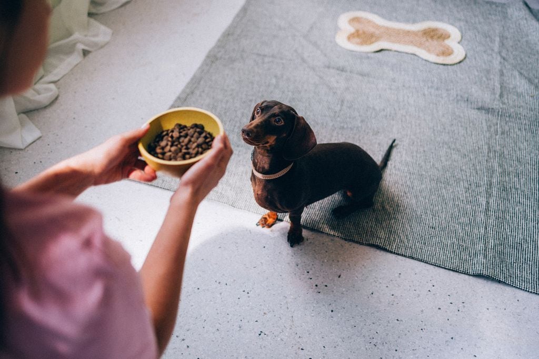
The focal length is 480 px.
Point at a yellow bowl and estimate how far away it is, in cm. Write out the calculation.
Position in the image: (170, 123)
Edges: (146, 162), (208, 111)
Size in the image = sqrt((208 - 146)^2 + (162 - 111)^2) = 80 px
True size ≈ 15.0 cm
Distance from the camera = focal length * true size / size in the image = 480 * 15.0 / 80 = 90.0 cm
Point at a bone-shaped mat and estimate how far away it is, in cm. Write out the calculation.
Position in the image: (400, 37)
Edges: (339, 27), (463, 49)
Size in the image = sqrt((463 - 339)^2 + (49 - 27)^2) = 126 px
True size ≈ 43.8 cm
Distance from the camera = focal length * true size / size in the image = 480 * 43.8 / 126 = 166.9 cm
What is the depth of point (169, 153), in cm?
84.2
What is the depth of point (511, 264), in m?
1.10
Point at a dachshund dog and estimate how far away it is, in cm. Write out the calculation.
Position in the image: (304, 167)
Edges: (241, 136), (373, 202)
Size in the image = sqrt((373 - 241)^2 + (202 - 136)^2) = 148 px
True size ≈ 30.4 cm
Distance from the camera = focal length * true size / size in the image = 480 * 30.4 / 148 = 98.6 cm
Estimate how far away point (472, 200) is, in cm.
121.9
